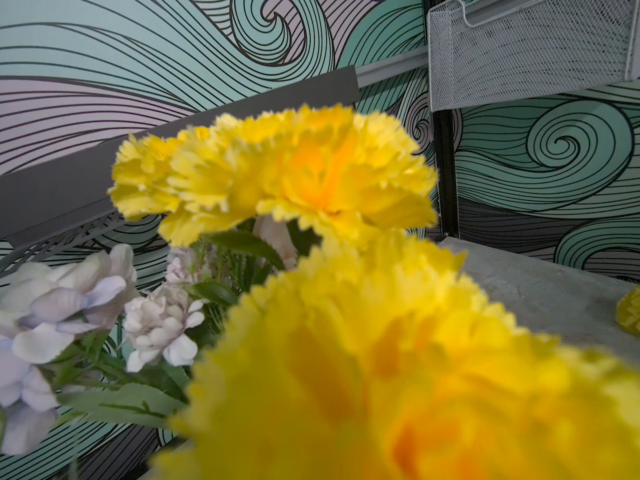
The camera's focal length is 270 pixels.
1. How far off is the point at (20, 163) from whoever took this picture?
301 millimeters
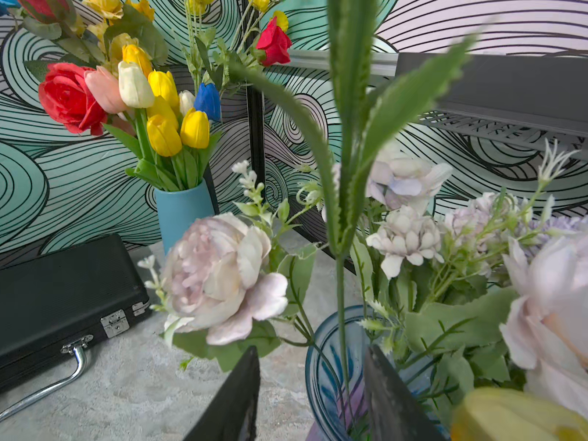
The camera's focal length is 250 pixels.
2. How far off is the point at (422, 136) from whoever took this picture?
404 millimeters
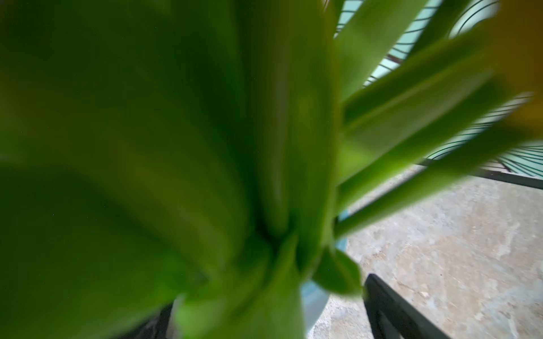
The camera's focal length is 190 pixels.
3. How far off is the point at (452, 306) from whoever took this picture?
230 millimeters
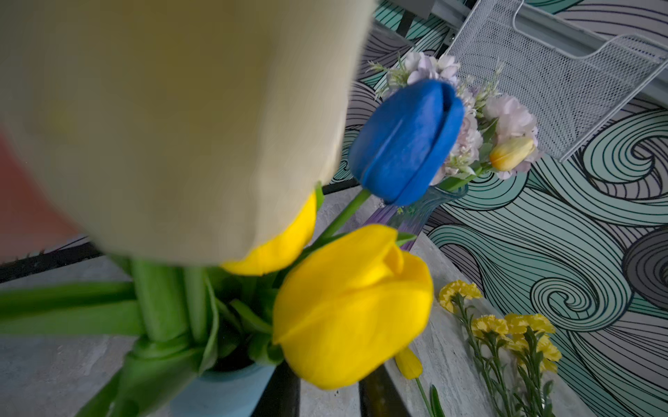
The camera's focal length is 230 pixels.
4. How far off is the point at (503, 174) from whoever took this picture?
349 millimeters
